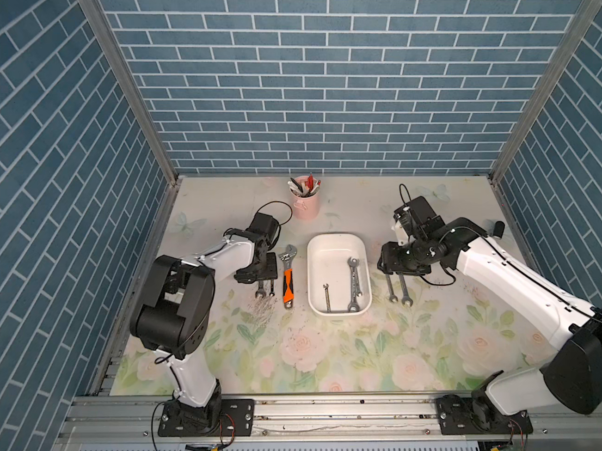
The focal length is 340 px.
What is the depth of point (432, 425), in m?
0.745
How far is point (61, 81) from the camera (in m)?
0.734
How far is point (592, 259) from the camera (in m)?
0.833
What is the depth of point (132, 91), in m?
0.979
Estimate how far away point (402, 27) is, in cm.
87.2
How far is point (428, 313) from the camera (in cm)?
91.2
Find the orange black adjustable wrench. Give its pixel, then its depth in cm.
(291, 251), 101.9 cm
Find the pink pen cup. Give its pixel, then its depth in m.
(302, 208), 1.040 m
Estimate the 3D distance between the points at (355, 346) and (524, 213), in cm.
71.8
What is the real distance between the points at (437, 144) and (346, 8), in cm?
54.7
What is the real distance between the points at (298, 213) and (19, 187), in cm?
66.4
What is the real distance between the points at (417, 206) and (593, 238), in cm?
52.1
